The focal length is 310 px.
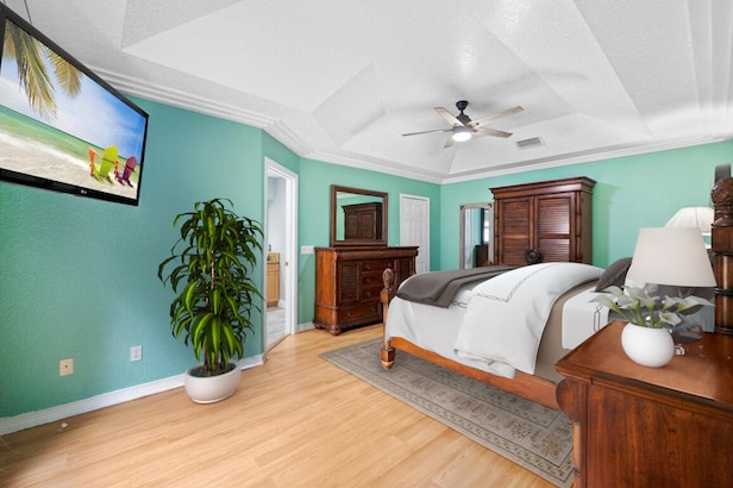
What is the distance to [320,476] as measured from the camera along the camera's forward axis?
1.62 metres

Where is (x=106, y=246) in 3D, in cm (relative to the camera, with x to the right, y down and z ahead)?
(-192, 2, 233)

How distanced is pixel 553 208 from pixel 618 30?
2.50 meters

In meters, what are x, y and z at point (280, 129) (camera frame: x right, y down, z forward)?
(-0.91, -1.21, 3.30)

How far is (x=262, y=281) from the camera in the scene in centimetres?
317

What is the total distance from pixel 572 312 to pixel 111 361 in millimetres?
3190

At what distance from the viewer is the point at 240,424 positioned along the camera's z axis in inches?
81.7

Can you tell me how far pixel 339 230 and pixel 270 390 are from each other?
250 cm

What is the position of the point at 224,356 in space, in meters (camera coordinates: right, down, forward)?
(-1.07, 0.85, 2.37)

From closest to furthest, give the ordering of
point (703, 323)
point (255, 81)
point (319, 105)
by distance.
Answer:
point (703, 323) < point (255, 81) < point (319, 105)

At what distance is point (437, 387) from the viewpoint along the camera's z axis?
2.54 m

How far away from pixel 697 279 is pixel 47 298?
135 inches

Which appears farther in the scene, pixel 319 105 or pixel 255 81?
pixel 319 105

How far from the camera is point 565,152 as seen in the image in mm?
4282

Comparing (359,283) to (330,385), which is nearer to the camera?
(330,385)

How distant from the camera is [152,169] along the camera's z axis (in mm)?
2505

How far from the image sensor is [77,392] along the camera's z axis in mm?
2210

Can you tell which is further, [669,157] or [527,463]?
[669,157]

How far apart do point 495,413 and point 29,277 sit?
127 inches

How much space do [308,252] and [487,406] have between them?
2.83 metres

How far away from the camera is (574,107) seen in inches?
136

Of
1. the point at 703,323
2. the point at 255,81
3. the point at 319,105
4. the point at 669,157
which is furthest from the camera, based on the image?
the point at 669,157

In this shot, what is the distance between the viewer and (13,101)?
1.34m
